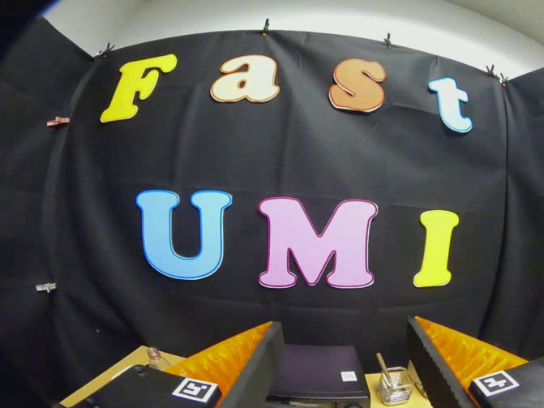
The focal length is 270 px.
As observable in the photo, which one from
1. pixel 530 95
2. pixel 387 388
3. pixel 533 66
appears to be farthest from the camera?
pixel 533 66

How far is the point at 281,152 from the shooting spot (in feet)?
2.676

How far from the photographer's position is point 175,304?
2.566ft

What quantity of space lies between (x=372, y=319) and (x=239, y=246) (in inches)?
19.70

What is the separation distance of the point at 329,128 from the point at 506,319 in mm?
1081

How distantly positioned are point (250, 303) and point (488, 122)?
119.0 centimetres

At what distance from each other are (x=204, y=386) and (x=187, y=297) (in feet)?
2.623

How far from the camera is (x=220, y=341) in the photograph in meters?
0.761

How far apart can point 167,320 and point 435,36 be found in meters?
1.755

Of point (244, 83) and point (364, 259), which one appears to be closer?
point (364, 259)

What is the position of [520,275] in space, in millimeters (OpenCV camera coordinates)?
(892, 307, 626)

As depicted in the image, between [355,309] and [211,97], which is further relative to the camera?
[211,97]

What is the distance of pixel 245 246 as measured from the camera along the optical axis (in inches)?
31.04

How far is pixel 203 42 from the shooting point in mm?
894

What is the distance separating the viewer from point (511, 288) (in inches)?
25.46

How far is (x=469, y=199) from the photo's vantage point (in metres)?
0.758

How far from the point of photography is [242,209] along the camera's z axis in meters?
0.801

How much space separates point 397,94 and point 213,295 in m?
1.002

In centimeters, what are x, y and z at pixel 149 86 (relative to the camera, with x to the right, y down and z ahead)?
(-52.4, -52.1, 87.9)

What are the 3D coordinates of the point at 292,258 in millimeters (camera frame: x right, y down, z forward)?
(56, 185, 778)

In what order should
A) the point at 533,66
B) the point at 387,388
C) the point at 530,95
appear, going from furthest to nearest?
the point at 533,66 → the point at 530,95 → the point at 387,388

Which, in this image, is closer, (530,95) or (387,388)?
(387,388)

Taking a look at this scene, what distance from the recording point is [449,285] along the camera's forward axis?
73.1cm
